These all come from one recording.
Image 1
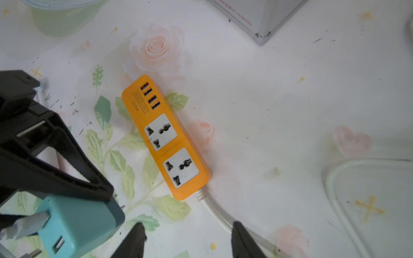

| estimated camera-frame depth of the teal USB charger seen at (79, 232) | 97 mm. |
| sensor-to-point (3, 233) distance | 89 mm. |
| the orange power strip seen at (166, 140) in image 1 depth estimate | 212 mm. |
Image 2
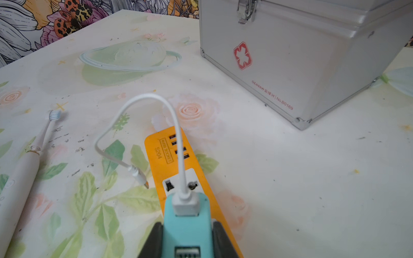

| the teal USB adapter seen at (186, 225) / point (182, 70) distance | 305 mm. |
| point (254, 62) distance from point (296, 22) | 78 mm. |
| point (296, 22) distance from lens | 190 mm. |
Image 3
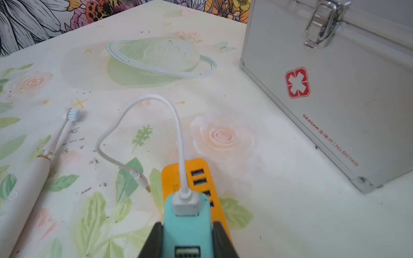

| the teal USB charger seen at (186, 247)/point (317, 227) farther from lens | Point (317, 227). |
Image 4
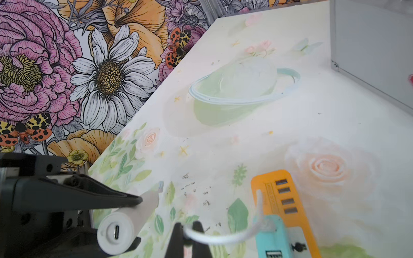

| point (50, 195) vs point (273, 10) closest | Point (50, 195). |
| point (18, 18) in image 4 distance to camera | 370 mm. |
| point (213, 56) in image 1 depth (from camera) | 257 mm. |
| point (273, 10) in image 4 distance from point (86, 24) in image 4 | 525 mm. |
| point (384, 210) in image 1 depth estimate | 205 mm. |
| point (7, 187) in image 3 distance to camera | 181 mm. |
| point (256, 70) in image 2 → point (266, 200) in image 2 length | 171 mm. |
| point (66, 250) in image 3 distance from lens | 150 mm. |
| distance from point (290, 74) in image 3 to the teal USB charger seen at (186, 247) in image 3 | 235 mm. |
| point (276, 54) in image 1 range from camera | 246 mm. |
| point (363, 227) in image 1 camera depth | 204 mm. |
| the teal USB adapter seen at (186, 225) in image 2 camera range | 79 mm. |
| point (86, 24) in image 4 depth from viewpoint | 459 mm. |
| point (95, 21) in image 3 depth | 532 mm. |
